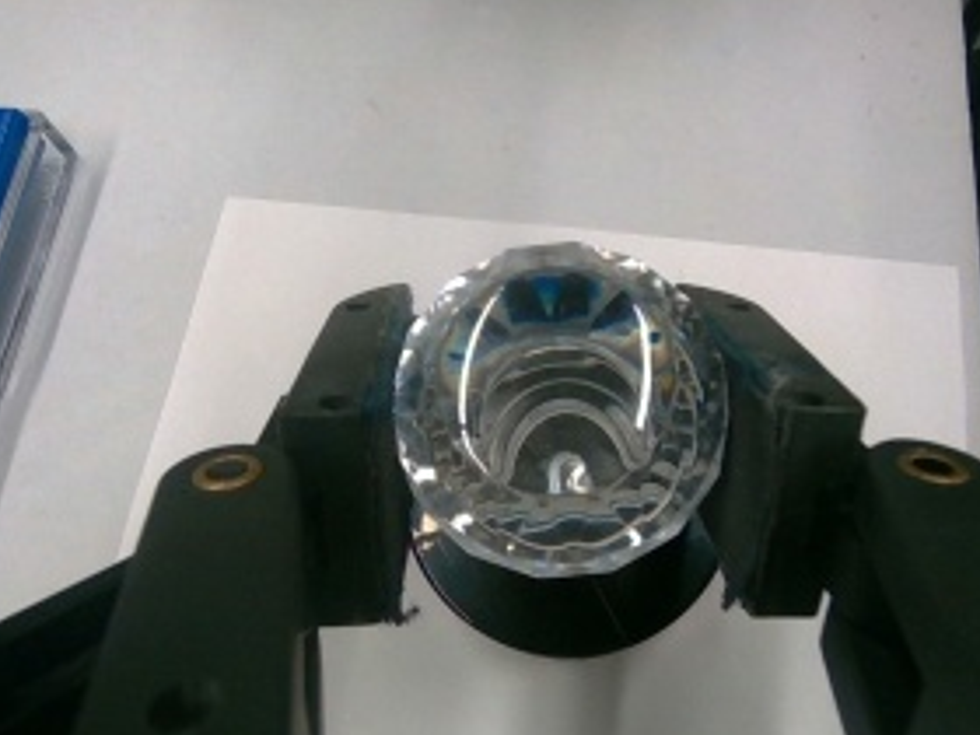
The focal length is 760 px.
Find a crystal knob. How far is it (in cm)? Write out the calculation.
Pixel: (558, 376)
Endpoints: (561, 246), (561, 575)
Span in pixels = 575 - 246 = 329 px
Real span ≈ 4.3 cm
Distance = focal length · real span / span in pixels = 760 · 4.3 / 329 = 9.9 cm
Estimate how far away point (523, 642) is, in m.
0.118
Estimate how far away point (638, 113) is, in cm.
15.8
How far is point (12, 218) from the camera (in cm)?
14.7
